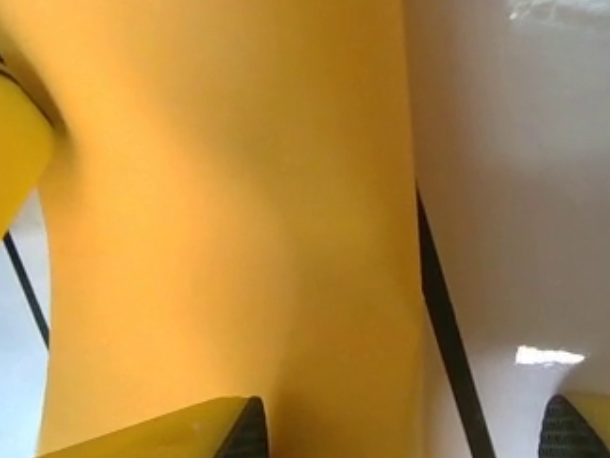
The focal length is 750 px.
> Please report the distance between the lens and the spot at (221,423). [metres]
0.085 m
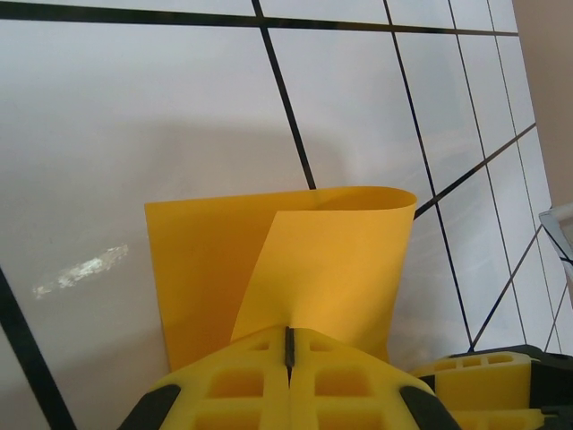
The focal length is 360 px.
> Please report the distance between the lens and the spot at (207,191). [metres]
0.107 m
